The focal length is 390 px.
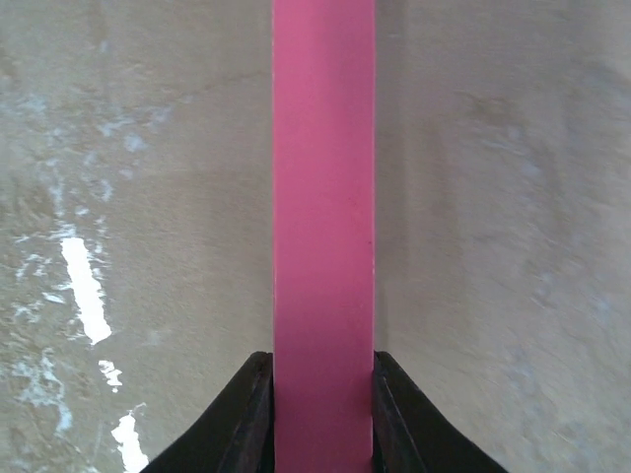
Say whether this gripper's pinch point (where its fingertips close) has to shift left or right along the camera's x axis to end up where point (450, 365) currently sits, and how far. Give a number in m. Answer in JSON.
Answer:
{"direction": "right", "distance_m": 0.042}

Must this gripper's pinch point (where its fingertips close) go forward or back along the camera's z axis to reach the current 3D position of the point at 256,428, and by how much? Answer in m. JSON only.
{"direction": "back", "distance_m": 0.025}

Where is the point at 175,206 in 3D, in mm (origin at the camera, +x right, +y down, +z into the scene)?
(-40, -9, 109)

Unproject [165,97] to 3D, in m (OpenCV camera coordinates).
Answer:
(-0.042, -0.039, 0.107)

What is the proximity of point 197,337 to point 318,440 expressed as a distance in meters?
0.050

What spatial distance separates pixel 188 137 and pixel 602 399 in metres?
0.165

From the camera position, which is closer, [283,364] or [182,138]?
[283,364]

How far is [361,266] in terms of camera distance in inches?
3.22

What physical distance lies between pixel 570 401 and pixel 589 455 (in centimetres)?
2.2

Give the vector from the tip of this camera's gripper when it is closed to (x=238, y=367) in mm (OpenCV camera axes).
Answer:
(-25, 5, 20)

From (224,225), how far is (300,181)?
39mm

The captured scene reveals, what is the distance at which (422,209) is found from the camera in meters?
0.120

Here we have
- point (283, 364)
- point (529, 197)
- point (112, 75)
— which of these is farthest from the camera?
point (529, 197)

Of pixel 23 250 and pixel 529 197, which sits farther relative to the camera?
pixel 529 197

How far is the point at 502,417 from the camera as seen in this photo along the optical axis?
131mm

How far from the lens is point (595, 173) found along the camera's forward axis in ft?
0.421

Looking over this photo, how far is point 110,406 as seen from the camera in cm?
11.1

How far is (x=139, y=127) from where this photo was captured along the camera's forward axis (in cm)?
10.6

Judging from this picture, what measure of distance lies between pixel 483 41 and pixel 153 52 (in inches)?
3.88

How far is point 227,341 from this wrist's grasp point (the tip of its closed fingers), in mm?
34

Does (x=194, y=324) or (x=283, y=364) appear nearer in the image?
(x=283, y=364)

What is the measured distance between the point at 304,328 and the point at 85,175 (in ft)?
0.247

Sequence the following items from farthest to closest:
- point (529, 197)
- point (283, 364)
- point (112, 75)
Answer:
point (529, 197) → point (112, 75) → point (283, 364)

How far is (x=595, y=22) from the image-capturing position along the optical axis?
124 millimetres

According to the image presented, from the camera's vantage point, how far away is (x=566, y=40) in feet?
0.403

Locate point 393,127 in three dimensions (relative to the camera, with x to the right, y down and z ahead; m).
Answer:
(0.023, -0.034, 0.117)

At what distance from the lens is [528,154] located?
0.124m
